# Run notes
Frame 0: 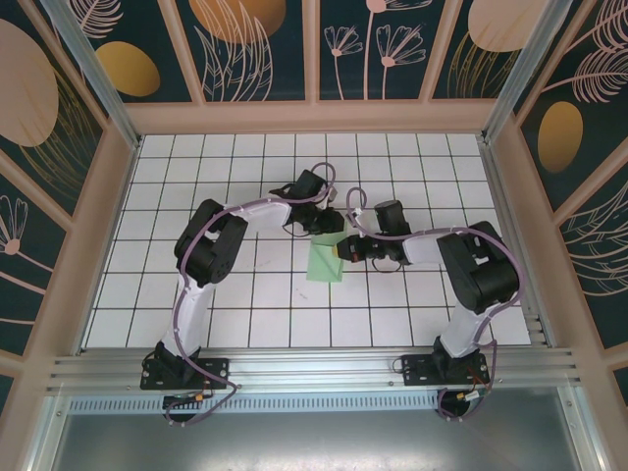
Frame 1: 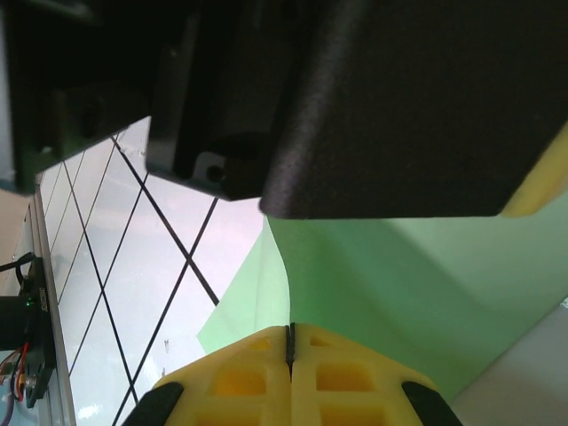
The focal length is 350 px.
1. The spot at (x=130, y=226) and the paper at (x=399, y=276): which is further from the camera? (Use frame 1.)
The spot at (x=130, y=226).
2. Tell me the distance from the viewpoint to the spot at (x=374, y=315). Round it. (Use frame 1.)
0.12 m.
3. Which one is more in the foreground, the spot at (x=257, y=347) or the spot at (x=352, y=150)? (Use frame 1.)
The spot at (x=352, y=150).
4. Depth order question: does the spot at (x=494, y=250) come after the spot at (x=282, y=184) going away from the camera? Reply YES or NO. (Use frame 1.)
YES.
